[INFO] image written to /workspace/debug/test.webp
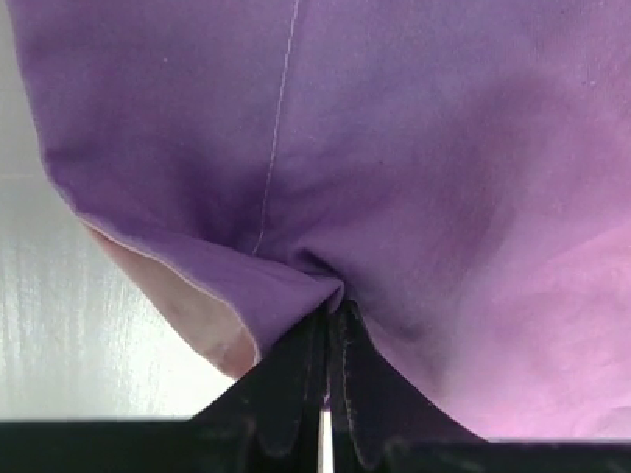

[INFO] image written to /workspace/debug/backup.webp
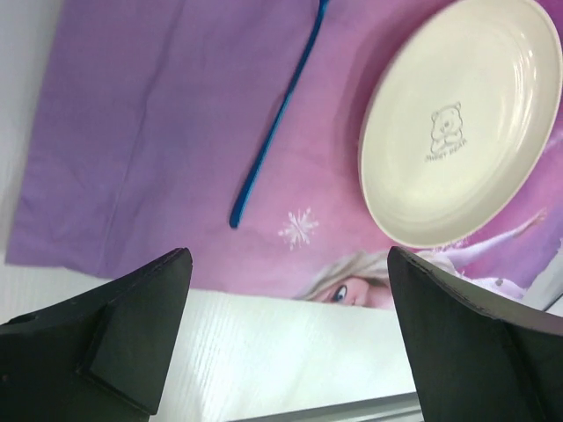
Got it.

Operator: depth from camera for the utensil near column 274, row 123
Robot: ~0.228 meters
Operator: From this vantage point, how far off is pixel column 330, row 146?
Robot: ~0.253 meters
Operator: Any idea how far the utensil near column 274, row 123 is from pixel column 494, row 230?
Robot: ~0.303 meters
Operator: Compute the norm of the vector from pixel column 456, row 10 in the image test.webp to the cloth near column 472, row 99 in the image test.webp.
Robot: ~0.017 meters
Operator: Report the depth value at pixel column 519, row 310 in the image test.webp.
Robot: ~0.150 meters
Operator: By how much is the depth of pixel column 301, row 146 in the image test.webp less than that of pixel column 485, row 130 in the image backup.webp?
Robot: 0.186 meters
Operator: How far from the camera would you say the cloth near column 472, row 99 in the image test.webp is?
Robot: ~0.117 meters
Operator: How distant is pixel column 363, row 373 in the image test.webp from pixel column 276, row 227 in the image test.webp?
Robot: ~0.044 meters
